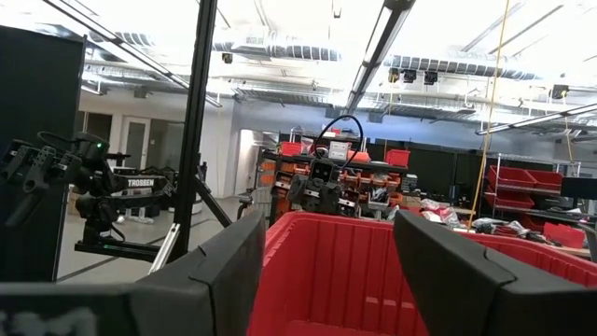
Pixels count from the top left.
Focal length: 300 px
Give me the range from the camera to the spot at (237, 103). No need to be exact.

Approx. 533 cm

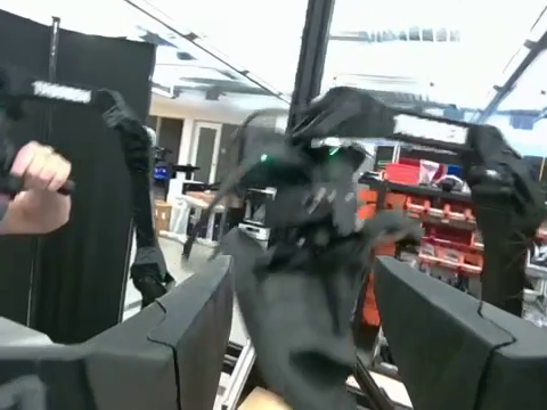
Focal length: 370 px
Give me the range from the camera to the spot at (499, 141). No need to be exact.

Approx. 48 cm

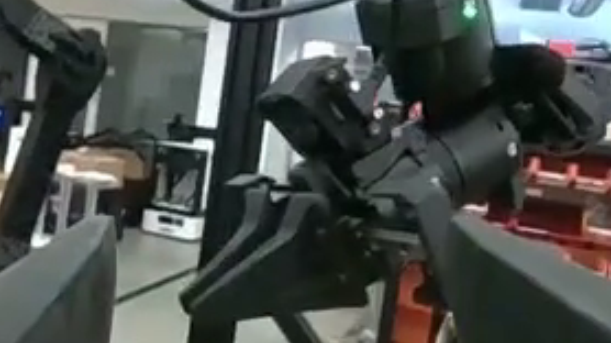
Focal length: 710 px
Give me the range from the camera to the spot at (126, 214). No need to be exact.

Approx. 461 cm

